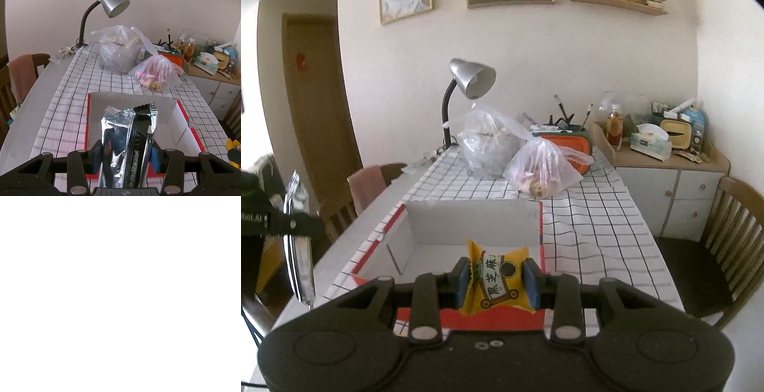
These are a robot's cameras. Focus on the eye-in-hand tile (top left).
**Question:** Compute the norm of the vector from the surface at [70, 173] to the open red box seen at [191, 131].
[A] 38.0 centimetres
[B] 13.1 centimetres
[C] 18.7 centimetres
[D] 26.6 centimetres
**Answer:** [A] 38.0 centimetres

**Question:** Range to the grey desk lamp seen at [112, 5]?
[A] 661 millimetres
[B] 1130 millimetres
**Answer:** [A] 661 millimetres

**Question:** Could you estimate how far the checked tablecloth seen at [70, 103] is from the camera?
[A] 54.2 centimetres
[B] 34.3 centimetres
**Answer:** [A] 54.2 centimetres

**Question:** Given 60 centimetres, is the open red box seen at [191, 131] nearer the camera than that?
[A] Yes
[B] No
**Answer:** [A] Yes

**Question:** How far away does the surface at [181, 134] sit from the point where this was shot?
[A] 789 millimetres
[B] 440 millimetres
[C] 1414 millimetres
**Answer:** [B] 440 millimetres

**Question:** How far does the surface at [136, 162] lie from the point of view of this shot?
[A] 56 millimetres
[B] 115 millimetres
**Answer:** [B] 115 millimetres

